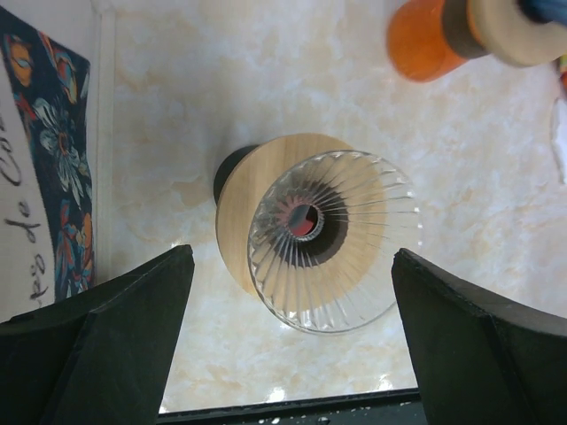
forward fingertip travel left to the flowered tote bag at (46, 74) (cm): 11.1
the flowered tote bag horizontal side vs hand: left
